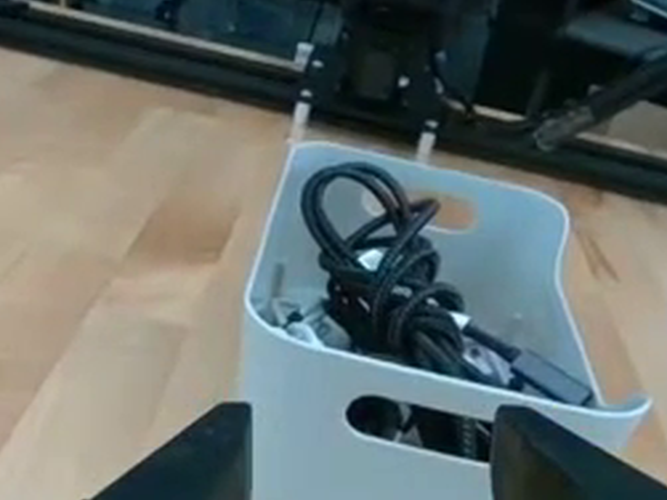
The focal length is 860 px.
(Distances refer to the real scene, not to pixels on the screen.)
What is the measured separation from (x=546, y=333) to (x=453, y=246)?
0.084 meters

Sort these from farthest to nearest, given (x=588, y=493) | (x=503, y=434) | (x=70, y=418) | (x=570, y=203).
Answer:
(x=570, y=203), (x=70, y=418), (x=503, y=434), (x=588, y=493)

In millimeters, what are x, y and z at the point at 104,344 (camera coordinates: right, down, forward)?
(-104, 43, 387)

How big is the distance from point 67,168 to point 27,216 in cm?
8.0

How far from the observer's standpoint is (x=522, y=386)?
13.37 inches

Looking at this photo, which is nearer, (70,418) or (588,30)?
(70,418)

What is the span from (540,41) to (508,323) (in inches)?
27.98

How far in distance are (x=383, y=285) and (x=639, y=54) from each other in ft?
2.584

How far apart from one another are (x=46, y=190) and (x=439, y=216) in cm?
23.5

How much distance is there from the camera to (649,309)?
21.83 inches

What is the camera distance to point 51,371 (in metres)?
0.362

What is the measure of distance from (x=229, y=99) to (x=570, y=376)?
0.483 metres

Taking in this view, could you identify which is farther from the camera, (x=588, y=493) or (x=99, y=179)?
(x=99, y=179)

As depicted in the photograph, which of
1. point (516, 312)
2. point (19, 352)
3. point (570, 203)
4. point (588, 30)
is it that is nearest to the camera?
point (19, 352)

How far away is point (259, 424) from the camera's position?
29.2 centimetres

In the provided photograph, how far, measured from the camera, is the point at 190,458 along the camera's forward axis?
0.085m

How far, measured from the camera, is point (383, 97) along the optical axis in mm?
724

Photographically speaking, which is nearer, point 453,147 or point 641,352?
point 641,352

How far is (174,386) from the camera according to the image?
1.214 ft

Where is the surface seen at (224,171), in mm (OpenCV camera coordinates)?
(-77, -54, 606)

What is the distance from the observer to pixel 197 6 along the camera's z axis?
4.099 metres

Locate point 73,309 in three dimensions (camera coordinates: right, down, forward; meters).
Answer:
(-0.125, 0.029, 0.405)

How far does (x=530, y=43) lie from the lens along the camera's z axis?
108.4 centimetres
